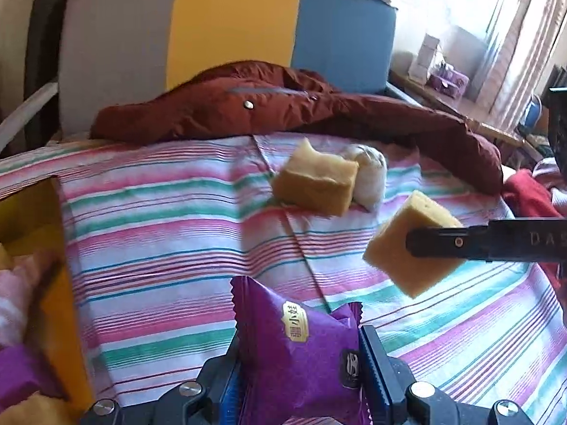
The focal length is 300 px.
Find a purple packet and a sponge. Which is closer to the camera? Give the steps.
Purple packet: pixel (299, 359), depth ≈ 9.1 cm
Sponge: pixel (315, 181), depth ≈ 27.6 cm
Compare the depths: 9.1 < 27.6
Closer: purple packet
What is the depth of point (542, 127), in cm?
147.3
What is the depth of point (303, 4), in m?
0.677
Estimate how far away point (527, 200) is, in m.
0.407
